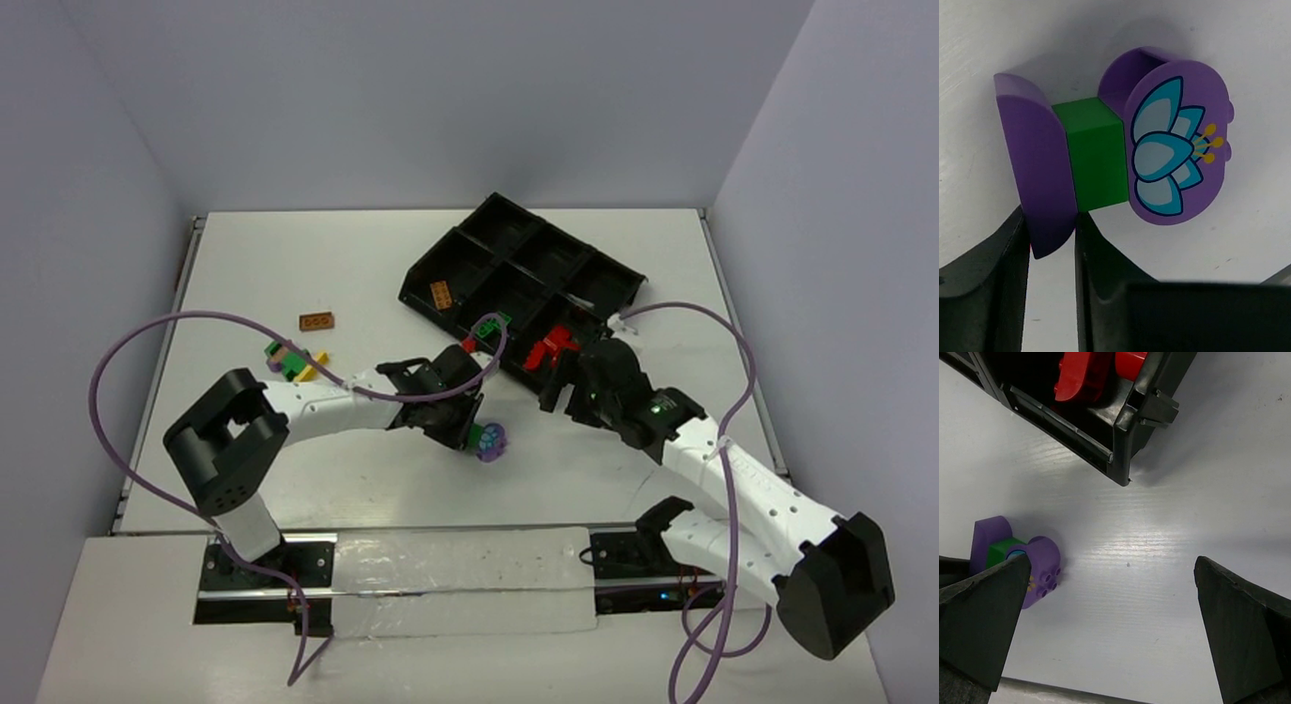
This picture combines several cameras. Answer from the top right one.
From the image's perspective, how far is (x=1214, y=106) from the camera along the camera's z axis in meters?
0.13

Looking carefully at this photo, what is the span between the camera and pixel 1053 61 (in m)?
0.13

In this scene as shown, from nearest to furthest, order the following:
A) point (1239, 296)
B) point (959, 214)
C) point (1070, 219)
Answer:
1. point (1239, 296)
2. point (1070, 219)
3. point (959, 214)

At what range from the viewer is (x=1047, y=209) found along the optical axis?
124 mm

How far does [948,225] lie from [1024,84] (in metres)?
0.07

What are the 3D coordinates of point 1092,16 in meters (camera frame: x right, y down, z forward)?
(-0.008, -0.058, 0.131)

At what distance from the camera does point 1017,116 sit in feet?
0.34

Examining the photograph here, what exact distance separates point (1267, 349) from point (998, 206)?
0.449 feet

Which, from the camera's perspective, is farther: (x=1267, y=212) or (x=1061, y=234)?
(x=1267, y=212)

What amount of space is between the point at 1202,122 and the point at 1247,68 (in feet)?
0.16

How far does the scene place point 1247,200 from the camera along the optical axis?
0.641 feet

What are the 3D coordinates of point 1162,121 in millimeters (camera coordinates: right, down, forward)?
(15, -18, 124)

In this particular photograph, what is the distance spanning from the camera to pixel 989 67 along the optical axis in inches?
5.02

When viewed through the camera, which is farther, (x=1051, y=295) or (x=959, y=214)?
(x=1051, y=295)

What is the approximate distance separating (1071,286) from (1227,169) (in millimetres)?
96

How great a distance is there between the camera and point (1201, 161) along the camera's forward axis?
0.14m

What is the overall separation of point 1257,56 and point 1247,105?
0.02 meters

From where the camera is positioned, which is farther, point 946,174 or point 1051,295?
point 1051,295

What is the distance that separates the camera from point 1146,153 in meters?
0.13

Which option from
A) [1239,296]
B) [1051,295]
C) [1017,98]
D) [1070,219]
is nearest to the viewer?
[1239,296]

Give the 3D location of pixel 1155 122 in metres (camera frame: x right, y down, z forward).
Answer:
(0.013, -0.018, 0.123)

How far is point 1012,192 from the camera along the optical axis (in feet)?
0.50

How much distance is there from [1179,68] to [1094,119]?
31 mm
